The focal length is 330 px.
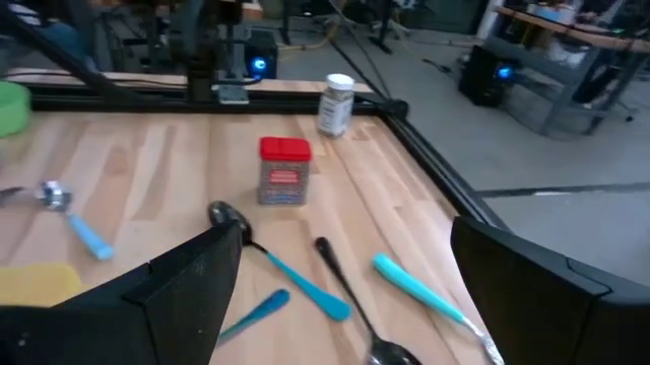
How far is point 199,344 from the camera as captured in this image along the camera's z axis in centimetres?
8.0

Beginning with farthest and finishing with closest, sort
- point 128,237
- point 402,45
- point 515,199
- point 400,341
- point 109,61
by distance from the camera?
point 402,45
point 515,199
point 109,61
point 128,237
point 400,341

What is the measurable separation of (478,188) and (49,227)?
2213mm

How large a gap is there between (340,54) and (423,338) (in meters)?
4.023

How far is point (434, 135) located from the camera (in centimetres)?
267.8

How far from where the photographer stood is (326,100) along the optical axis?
0.581 meters

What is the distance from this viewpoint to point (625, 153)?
2.931 metres

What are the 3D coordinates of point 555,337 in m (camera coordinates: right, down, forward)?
(0.051, 0.034, 0.072)

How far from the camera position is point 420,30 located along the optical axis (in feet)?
17.024

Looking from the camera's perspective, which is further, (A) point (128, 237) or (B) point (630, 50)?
(B) point (630, 50)

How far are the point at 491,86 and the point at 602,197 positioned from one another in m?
1.453

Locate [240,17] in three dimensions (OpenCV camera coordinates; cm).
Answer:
(-8.7, -17.1, 34.5)

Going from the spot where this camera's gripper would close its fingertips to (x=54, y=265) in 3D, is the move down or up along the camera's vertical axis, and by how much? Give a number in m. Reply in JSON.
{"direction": "down", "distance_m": 0.047}

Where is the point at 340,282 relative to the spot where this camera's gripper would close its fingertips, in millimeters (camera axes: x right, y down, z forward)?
(8, 92, 251)

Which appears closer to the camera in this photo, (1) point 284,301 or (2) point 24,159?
(1) point 284,301

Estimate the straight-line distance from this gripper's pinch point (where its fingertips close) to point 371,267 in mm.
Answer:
290

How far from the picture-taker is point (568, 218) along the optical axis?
2014 millimetres

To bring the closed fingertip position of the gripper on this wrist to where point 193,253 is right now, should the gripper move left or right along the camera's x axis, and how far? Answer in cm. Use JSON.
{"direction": "left", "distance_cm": 4.2}

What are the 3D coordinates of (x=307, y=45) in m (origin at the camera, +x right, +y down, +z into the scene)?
(-0.198, -1.666, 4.058)

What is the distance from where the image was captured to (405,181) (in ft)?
1.750

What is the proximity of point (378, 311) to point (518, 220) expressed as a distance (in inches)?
75.76

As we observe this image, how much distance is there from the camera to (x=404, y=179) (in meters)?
0.538

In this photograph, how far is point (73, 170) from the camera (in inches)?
17.44

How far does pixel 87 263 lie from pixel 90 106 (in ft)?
1.155

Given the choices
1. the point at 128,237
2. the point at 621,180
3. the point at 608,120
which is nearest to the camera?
the point at 128,237

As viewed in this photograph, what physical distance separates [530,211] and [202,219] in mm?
2153

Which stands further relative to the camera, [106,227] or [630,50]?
[630,50]
